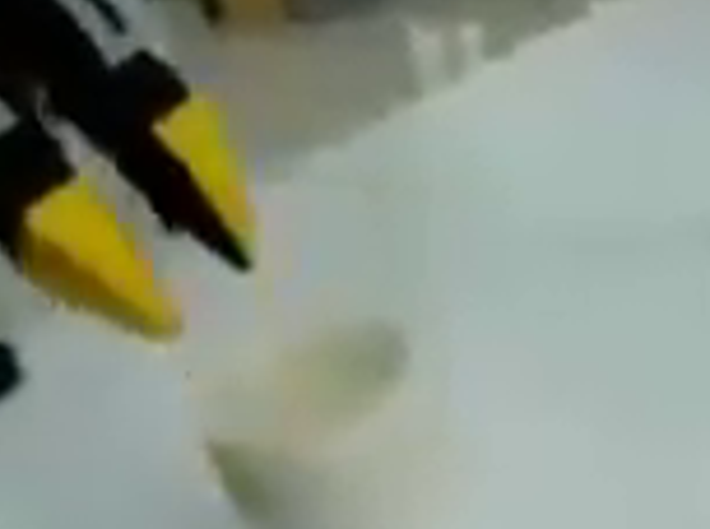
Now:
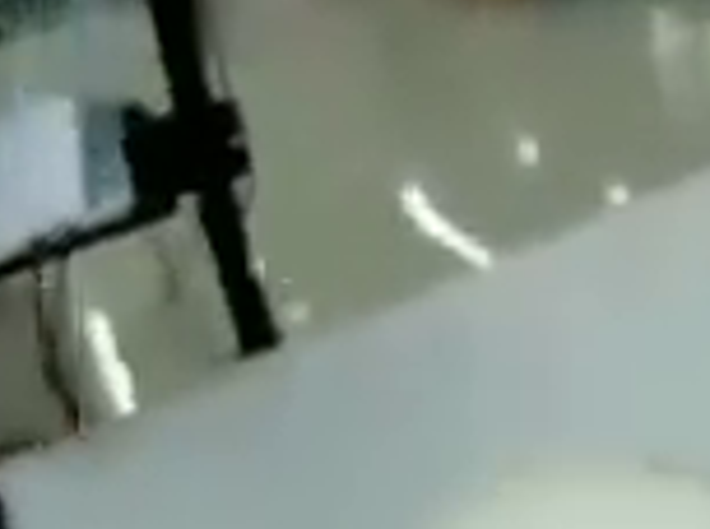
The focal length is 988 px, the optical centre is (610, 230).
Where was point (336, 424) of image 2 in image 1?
[297, 230]
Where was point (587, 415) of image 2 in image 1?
[512, 176]
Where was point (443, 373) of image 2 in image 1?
[376, 184]
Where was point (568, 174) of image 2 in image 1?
hidden
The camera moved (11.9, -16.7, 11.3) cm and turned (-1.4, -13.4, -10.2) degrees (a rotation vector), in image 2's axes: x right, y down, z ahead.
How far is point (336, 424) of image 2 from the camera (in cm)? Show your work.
Match in image 1: (297, 230)
Lens distortion: too large to triangulate
Estimated depth ≈ 60.6 cm
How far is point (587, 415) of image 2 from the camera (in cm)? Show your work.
Match in image 1: (512, 176)
Lens distortion: small
With the camera's turn undone = (512, 176) rotated by (1.4, 13.4, 10.2) degrees = (756, 155)
Disparity in y = 155 − 415 = -260 px
Pixels from centre = 155 − 230 = -75 px
Depth = (focal length × move down − pixels from centre × move ahead) / disparity = (988 × (-16.7) − (-75) × 11.3) / (-260) = (-16499.6 − (-847.5)) / (-260) = -15652.1 / (-260) = 60.2 cm
